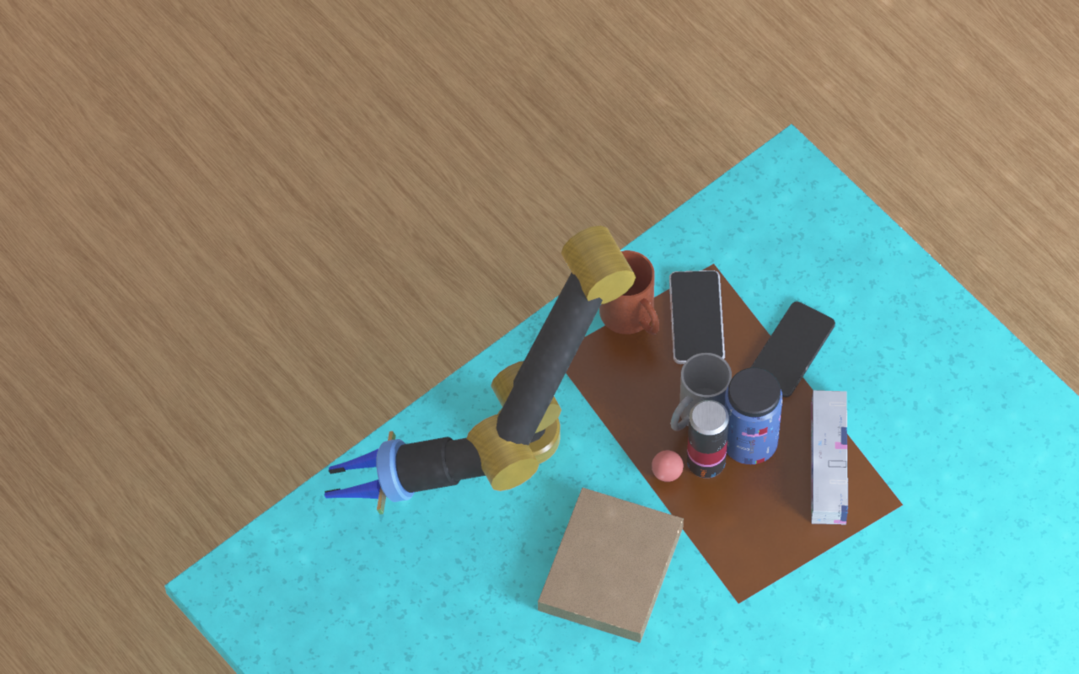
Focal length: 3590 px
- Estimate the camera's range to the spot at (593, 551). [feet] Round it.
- 16 ft
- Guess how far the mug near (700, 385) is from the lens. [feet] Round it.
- 16 ft
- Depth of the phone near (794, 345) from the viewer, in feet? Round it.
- 16 ft
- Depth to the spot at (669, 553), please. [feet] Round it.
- 16 ft
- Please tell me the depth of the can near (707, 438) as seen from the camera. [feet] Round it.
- 16 ft
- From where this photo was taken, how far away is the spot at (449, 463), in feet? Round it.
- 15 ft
